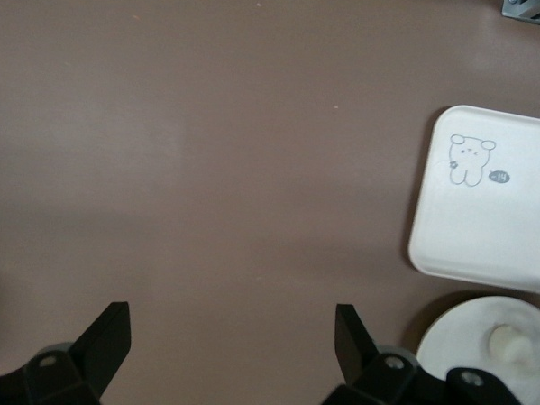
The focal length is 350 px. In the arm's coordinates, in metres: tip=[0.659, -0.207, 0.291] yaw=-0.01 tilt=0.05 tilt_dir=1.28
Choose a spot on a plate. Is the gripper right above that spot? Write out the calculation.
Plate: pixel (455, 346)
Going straight down, the gripper lands at: (243, 231)
Error right in the image ≈ 0.284 m
Error up in the image ≈ -0.164 m
Image right, in the arm's axes = (cos(yaw), sin(yaw)) = (cos(-0.01), sin(-0.01)) = (1.000, -0.010)
Image up, in the arm's axes = (-sin(yaw), cos(yaw)) = (0.010, 1.000)
Move = error right * image right + error up * image up = 0.284 * (1.000, -0.010) + (-0.164) * (0.010, 1.000) = (0.282, -0.167) m
New position = tip + move = (0.659, -0.207) + (0.282, -0.167) = (0.941, -0.374) m
Distance to move = sqrt(0.282^2 + (-0.167)^2) = 0.328 m
Lined up (within 0.02 m)? 0.328 >= 0.02, so no
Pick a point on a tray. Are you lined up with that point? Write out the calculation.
Tray: pixel (481, 207)
Going straight down, the gripper lands at: (243, 231)
Error right in the image ≈ 0.313 m
Error up in the image ≈ 0.026 m
Image right, in the arm's axes = (cos(yaw), sin(yaw)) = (cos(-0.01), sin(-0.01)) = (1.000, -0.010)
Image up, in the arm's axes = (-sin(yaw), cos(yaw)) = (0.010, 1.000)
Move = error right * image right + error up * image up = 0.313 * (1.000, -0.010) + 0.026 * (0.010, 1.000) = (0.313, 0.023) m
New position = tip + move = (0.659, -0.207) + (0.313, 0.023) = (0.972, -0.184) m
Distance to move = sqrt(0.313^2 + 0.023^2) = 0.314 m
Lined up (within 0.02 m)? 0.314 >= 0.02, so no
